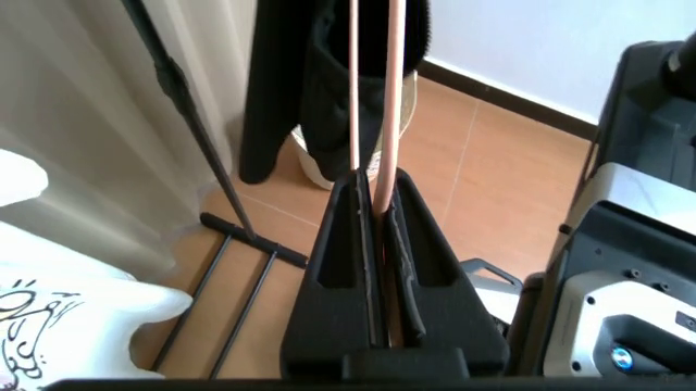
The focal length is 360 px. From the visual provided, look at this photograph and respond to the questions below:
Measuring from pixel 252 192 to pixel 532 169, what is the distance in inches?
43.99

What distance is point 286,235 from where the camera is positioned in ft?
4.06

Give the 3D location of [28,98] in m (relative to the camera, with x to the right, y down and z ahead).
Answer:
(-0.469, -0.146, 0.526)

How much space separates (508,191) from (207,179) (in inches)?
44.77

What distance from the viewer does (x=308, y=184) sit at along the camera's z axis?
4.346ft

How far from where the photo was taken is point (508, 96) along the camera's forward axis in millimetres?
1493

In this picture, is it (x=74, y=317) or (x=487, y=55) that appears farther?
(x=487, y=55)

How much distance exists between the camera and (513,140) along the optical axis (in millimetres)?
1513

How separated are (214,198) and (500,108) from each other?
1.26m

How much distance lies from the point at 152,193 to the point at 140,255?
6.79 inches

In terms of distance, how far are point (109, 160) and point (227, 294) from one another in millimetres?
578

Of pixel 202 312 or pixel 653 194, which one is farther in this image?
pixel 202 312

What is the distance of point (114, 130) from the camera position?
2.205 feet

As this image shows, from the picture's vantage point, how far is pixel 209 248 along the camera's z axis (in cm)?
118.9

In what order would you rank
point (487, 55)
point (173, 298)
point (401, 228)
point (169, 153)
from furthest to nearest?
1. point (487, 55)
2. point (169, 153)
3. point (173, 298)
4. point (401, 228)

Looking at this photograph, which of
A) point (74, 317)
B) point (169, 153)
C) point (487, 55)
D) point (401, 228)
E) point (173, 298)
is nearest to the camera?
point (401, 228)

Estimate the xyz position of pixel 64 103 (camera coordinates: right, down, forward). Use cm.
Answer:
(-45.1, -14.9, 57.0)

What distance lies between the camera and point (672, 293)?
34.6 centimetres

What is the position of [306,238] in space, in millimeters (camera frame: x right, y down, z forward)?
(-134, 146, 1237)

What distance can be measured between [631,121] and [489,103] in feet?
4.14

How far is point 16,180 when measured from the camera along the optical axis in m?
0.43

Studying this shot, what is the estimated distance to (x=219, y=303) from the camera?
1125mm

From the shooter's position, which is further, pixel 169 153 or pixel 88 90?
pixel 169 153
